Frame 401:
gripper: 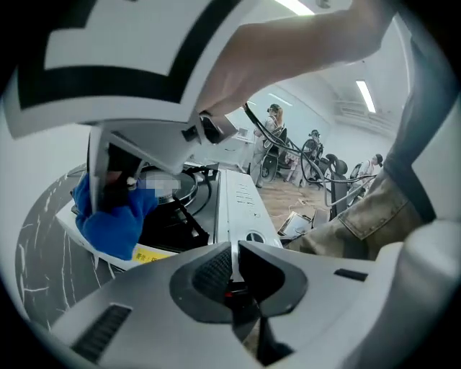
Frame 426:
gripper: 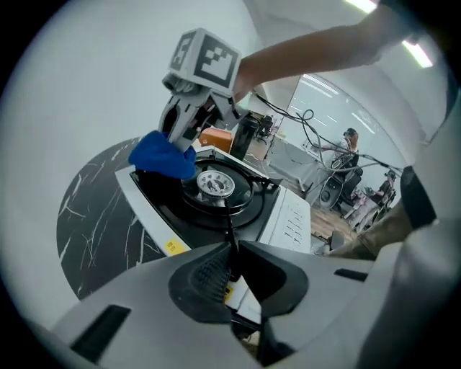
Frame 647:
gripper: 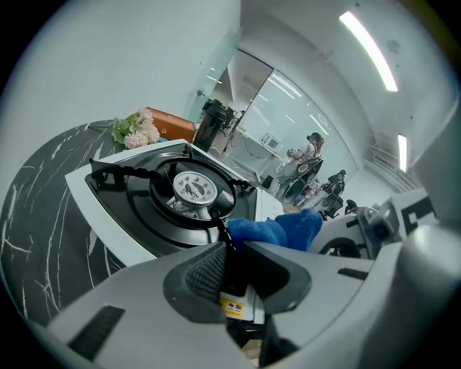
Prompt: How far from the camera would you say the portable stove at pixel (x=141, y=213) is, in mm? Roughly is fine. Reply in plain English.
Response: Around 86 mm.

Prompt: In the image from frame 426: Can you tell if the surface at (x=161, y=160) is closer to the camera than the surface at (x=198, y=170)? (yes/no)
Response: yes

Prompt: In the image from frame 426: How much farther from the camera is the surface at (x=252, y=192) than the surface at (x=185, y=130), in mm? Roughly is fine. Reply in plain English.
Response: The surface at (x=252, y=192) sits 61 mm further back.

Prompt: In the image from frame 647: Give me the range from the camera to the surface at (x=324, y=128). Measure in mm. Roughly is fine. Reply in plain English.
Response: Maybe 2061 mm.

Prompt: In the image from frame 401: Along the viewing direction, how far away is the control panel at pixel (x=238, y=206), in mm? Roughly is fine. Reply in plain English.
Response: Roughly 173 mm from the viewpoint.

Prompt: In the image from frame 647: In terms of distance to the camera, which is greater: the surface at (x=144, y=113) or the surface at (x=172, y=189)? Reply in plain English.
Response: The surface at (x=144, y=113), by depth.

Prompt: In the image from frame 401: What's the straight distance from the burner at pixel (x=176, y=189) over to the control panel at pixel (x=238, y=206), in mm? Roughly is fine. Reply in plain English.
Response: Best guess: 108 mm.

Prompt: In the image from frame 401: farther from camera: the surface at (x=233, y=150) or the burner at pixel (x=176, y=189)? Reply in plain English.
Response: the surface at (x=233, y=150)

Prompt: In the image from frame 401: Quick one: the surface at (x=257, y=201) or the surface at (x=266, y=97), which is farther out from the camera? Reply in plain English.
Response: The surface at (x=266, y=97) is the more distant one.

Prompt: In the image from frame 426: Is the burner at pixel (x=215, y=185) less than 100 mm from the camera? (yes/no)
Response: no

